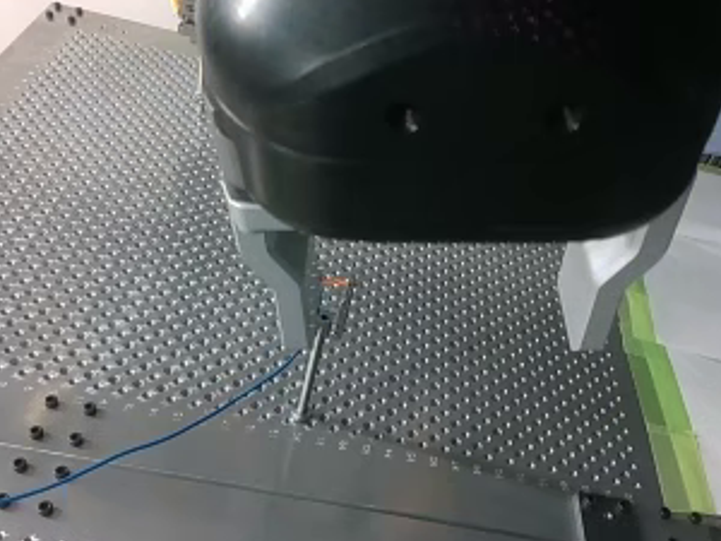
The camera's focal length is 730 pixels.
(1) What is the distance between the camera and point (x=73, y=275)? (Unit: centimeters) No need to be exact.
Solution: 70
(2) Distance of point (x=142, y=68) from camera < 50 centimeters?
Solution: no
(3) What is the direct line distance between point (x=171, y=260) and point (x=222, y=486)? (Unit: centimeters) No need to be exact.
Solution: 26
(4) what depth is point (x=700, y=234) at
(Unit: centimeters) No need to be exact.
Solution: 99
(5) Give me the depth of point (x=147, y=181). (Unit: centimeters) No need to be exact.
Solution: 83
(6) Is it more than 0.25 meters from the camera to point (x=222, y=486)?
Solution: yes
